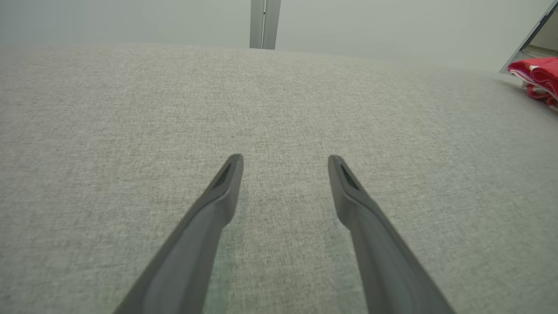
The 3D distance between the point at <374, 179> and the point at <369, 127> comes to 5.6 cm.
From where the picture was taken, the point at <174, 131> is about 14.5 cm away.
The point at <374, 180> is at a depth of 13.8 cm.
Between the point at <73, 252> and the point at <374, 179>, the more distant from the lens is the point at <374, 179>.
The camera depth at the point at <369, 127> is 17.8 cm.
The segment joining the point at <366, 132> and the point at <374, 180> has a length of 4.9 cm.
The range from the camera to the point at <504, 113> is 24.9 cm.
From where the picture was taken, the point at <366, 132> is about 17.3 cm away.
